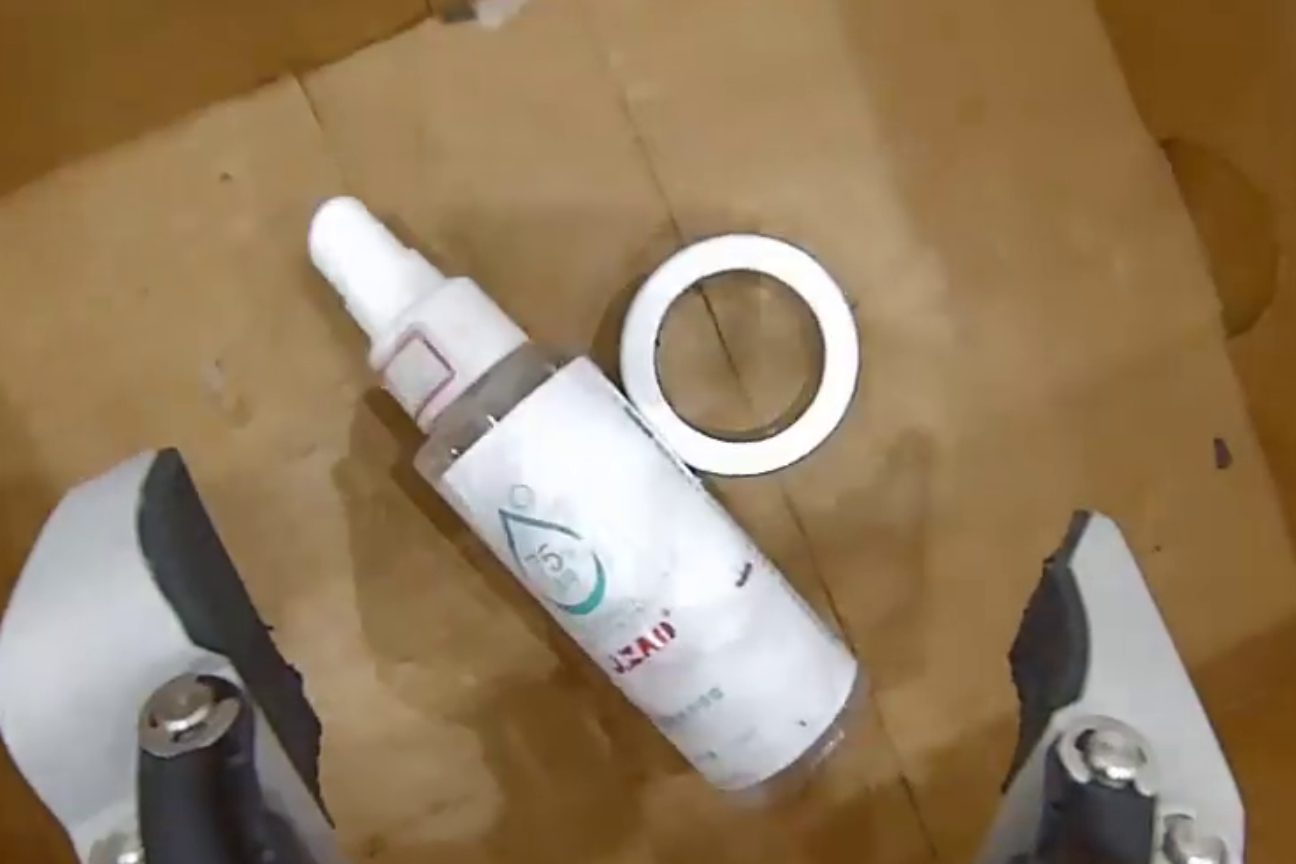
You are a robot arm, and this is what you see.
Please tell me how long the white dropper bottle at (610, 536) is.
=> 0.14 meters
